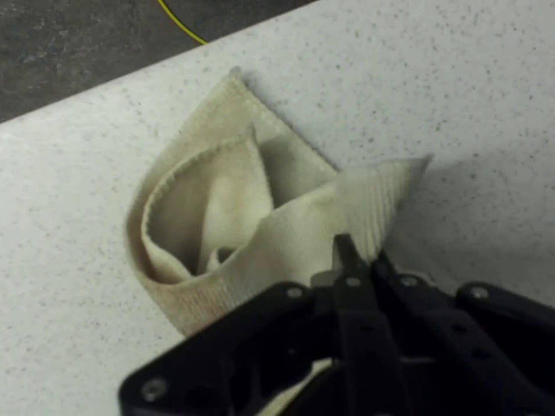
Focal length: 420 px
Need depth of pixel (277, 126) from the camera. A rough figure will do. It's 21 cm away.
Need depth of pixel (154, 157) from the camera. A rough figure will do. It's 22 cm away.
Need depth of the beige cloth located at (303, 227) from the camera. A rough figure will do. It's 19 cm away.
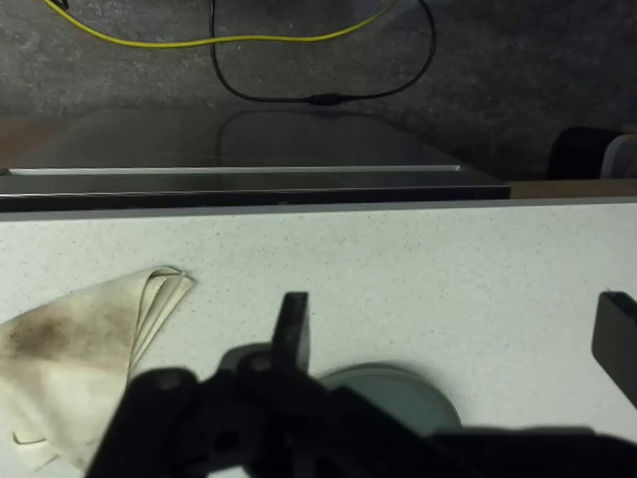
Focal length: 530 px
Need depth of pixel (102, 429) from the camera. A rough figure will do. It's 55 cm away.
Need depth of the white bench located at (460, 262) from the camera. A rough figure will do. It's 57 cm away.
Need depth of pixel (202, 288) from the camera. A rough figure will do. It's 53 cm away.
